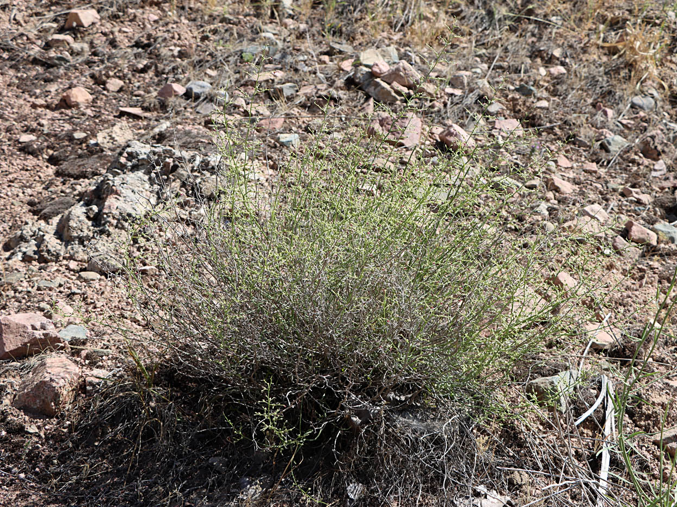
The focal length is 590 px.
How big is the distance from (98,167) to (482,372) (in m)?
2.52

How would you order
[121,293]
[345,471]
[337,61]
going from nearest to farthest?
[345,471]
[121,293]
[337,61]

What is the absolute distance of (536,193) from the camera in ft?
10.4

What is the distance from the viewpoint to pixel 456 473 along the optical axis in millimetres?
2237

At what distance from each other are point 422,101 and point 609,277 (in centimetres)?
176

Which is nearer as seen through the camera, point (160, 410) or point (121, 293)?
point (160, 410)

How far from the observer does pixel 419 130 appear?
354cm

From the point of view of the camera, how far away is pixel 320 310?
2103 millimetres

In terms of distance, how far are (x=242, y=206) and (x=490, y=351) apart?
1164 millimetres

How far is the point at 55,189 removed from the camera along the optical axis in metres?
3.37

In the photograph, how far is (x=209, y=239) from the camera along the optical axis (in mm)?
2329

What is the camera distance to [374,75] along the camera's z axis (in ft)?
13.6

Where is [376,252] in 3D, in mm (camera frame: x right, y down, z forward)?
(137, -4, 2131)

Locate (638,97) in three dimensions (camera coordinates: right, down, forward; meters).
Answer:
(2.26, -1.18, 4.48)

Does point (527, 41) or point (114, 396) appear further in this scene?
point (527, 41)

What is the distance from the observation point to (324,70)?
4.32 m

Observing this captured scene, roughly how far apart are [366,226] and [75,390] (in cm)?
136

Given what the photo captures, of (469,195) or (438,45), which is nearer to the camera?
(469,195)

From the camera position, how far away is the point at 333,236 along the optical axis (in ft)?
7.14

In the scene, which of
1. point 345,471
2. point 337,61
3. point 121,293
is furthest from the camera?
point 337,61

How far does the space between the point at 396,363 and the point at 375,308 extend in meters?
0.21

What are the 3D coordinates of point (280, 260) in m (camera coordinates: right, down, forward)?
(-0.21, 0.03, 2.10)

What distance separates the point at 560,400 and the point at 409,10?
3700 mm
